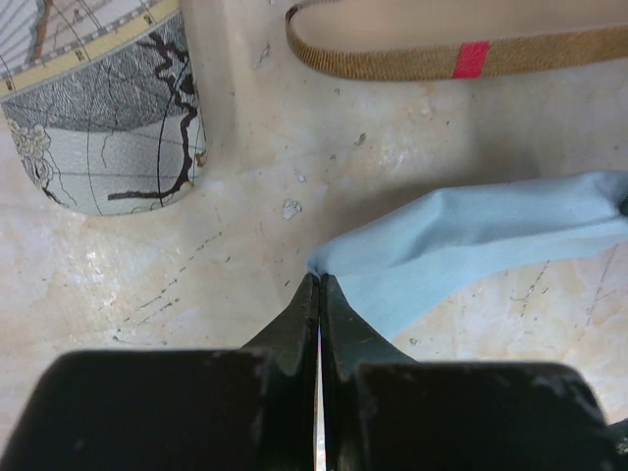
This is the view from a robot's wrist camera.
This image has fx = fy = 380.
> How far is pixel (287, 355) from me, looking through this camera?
About 8 centimetres
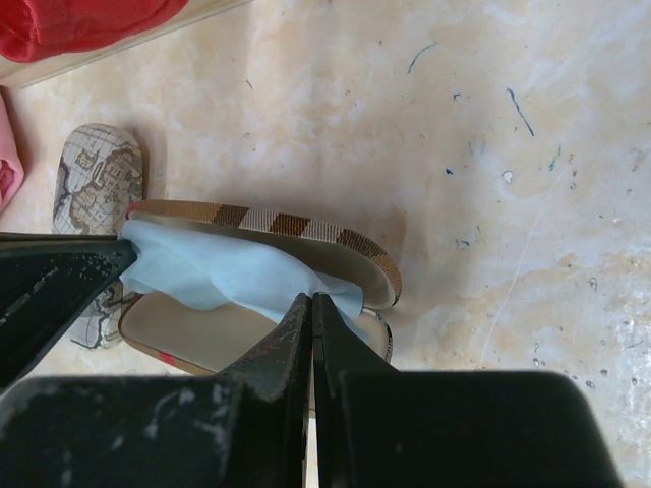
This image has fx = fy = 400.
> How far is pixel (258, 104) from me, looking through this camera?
About 24 centimetres
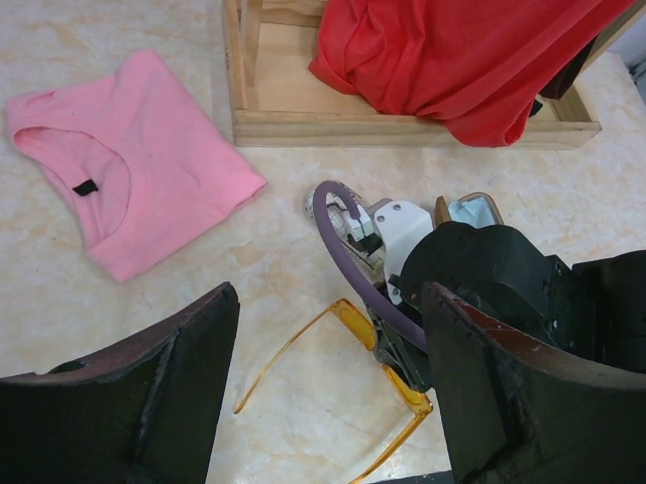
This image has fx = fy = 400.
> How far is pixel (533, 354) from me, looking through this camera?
About 8 centimetres
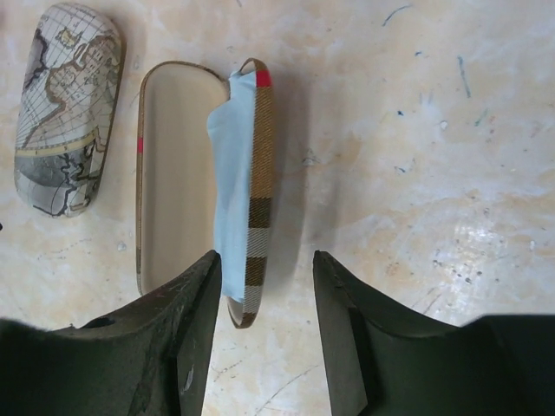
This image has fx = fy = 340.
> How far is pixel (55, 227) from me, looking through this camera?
About 30 centimetres
